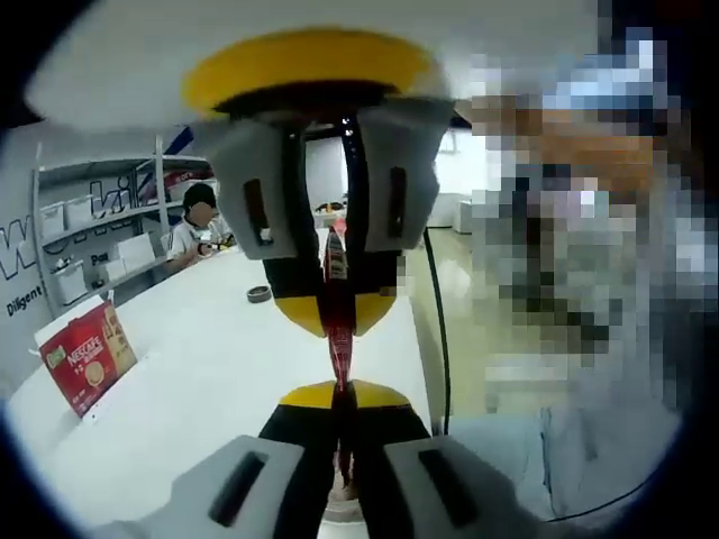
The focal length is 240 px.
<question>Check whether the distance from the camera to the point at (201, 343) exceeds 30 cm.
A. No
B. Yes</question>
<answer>B</answer>
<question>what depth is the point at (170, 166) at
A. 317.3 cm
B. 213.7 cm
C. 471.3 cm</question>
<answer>B</answer>
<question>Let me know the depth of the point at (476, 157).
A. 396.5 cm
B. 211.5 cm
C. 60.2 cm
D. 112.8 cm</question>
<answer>A</answer>
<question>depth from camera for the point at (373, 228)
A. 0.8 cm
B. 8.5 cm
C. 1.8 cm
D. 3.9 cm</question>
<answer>B</answer>
